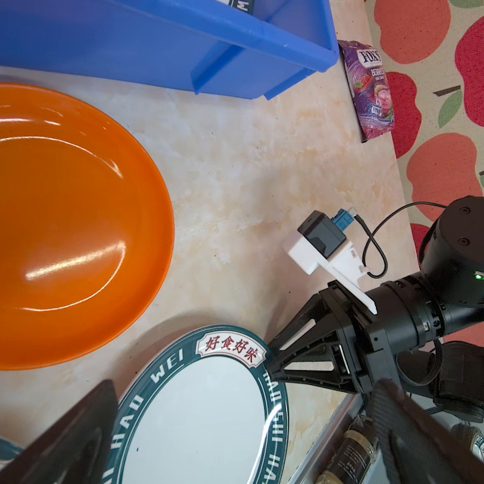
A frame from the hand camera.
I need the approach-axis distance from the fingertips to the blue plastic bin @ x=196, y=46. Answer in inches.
Approximately 6.2 in

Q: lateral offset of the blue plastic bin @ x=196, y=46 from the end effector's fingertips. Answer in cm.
Left: 3.1 cm

